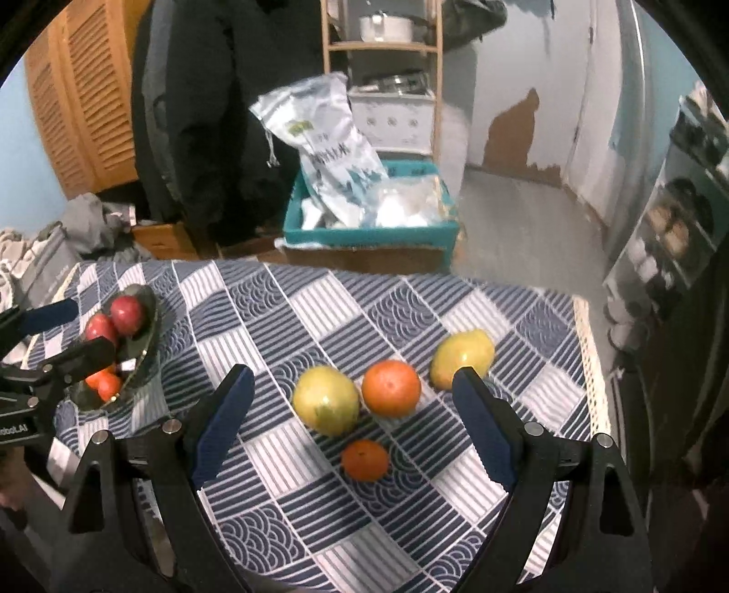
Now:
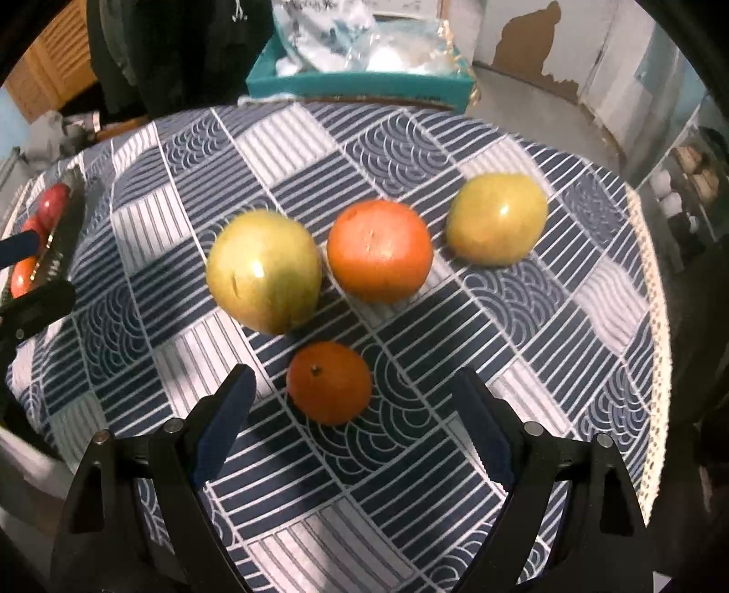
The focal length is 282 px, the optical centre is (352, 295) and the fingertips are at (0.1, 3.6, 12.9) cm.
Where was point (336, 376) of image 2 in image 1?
[370, 456]
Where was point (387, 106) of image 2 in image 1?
[394, 276]
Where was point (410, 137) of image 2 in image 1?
[409, 302]
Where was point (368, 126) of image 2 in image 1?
[381, 295]
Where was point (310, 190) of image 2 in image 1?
[345, 344]
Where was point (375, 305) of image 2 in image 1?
[389, 419]
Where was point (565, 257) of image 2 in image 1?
[515, 372]
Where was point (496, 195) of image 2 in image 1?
[458, 351]
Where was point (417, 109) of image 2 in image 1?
[414, 277]
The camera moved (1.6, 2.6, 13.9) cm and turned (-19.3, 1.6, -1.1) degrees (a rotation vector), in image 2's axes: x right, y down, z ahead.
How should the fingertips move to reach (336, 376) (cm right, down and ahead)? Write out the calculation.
Same point in image 1: (370, 456)
Lens distortion: too large to triangulate
Depth by eye ≈ 13.2 cm
Right of the camera = (x - centre x) · depth / focal length = (336 - 352) · 13.2 / 282 = -0.7 cm
Down from the camera = (y - centre y) · depth / focal length = (376 - 295) · 13.2 / 282 = 3.8 cm
From the fingertips = (right, down, depth) - fingertips = (-0.7, 3.8, 13.2) - (0.1, 3.6, 12.9) = (-0.8, 0.2, 0.3) cm
Between the fingers? yes
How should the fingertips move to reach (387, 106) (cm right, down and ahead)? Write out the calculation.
Same point in image 1: (394, 276)
Lens distortion: too large to triangulate
Depth by eye ≈ 22.0 cm
Right of the camera ≈ 3.3 cm
Down from the camera ≈ -17.8 cm
From the fingertips = (right, down, depth) - fingertips = (3.3, -17.8, 22.0) - (0.1, 3.6, 12.9) = (3.2, -21.4, 9.1) cm
Between the fingers? no
